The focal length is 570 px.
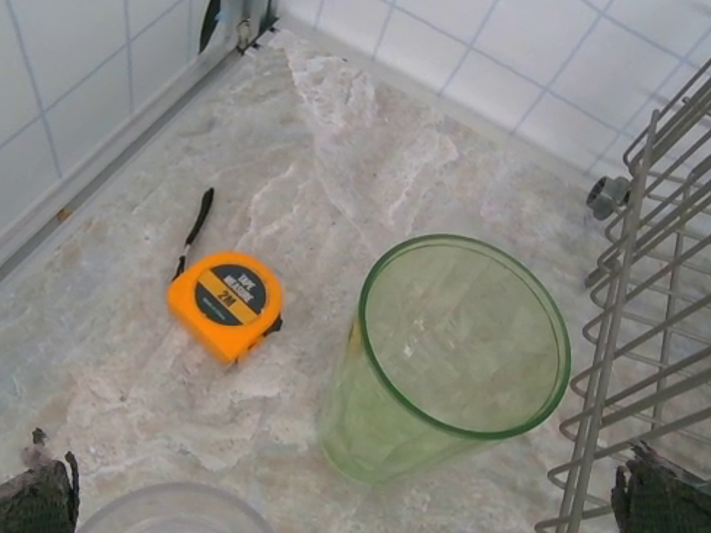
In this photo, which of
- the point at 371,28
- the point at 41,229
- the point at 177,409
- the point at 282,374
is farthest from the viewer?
the point at 371,28

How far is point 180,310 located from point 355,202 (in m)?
0.155

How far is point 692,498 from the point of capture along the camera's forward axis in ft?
0.252

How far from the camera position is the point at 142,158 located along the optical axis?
388 mm

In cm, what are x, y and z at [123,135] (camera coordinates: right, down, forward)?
(-18.4, -10.4, 45.1)

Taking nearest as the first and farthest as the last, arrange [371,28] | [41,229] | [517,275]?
[517,275]
[41,229]
[371,28]

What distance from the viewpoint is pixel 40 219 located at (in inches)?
15.61

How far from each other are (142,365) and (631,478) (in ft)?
0.904

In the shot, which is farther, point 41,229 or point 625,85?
point 625,85

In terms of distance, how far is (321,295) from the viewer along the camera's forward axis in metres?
0.366

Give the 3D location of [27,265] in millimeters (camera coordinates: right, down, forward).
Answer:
(-192, -1, 328)

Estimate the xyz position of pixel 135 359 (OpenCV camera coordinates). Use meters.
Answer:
(-0.123, 0.052, 0.314)

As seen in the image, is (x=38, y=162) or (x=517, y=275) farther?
(x=38, y=162)

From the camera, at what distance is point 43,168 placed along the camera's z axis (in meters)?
0.385

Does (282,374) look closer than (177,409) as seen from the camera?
No

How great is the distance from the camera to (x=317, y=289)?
0.368 meters

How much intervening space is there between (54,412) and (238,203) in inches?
6.80

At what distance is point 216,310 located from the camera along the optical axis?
0.320 meters

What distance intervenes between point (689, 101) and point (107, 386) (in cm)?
39.3

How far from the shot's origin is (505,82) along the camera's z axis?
49.6 cm

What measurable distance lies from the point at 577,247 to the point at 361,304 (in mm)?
296

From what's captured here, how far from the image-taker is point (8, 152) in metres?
0.347

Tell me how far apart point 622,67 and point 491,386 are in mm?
332
